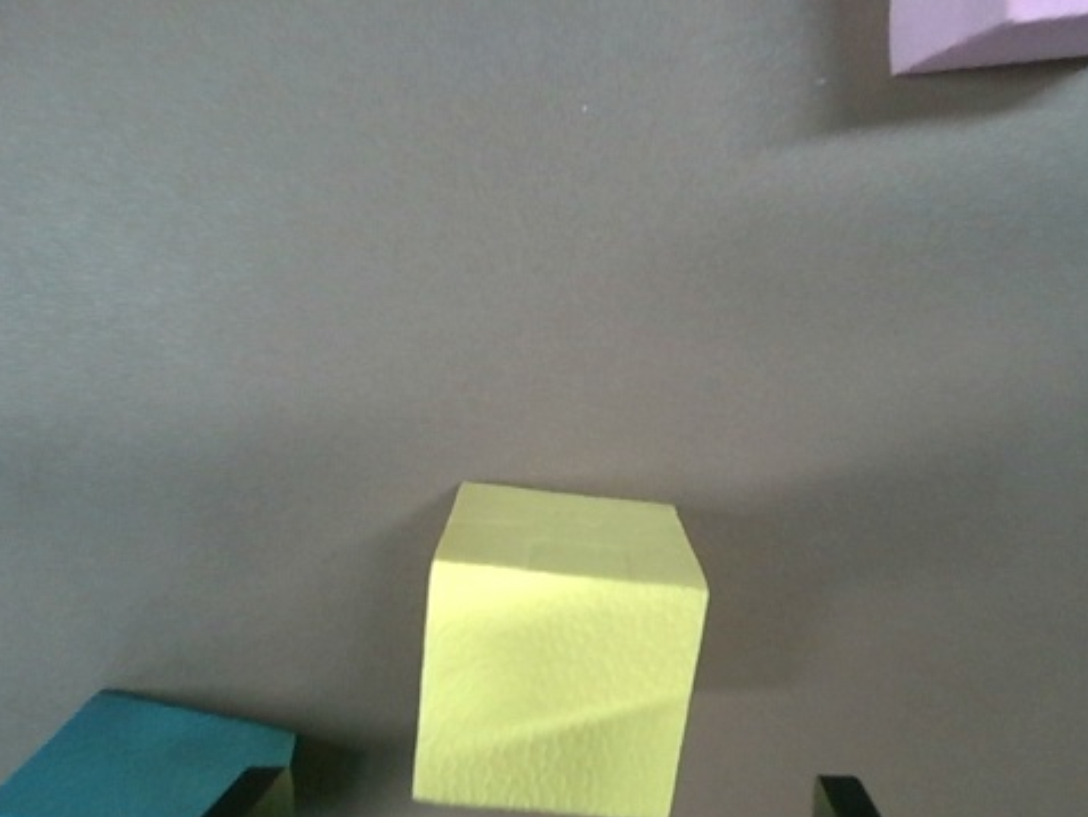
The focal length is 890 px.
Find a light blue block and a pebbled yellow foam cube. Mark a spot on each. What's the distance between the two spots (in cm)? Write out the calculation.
Light blue block: pixel (133, 770), depth ≈ 23.3 cm
Pebbled yellow foam cube: pixel (564, 621), depth ≈ 19.4 cm
Gap in the image plane ≈ 12.5 cm
Depth gap = 23.3 - 19.4 = 3.9 cm
Distance = √(gap in the image plane² + depth gap²) = √(12.5² + 3.9²) = 13.1 cm
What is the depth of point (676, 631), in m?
0.196
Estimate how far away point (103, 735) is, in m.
0.243
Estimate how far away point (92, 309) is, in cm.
23.2
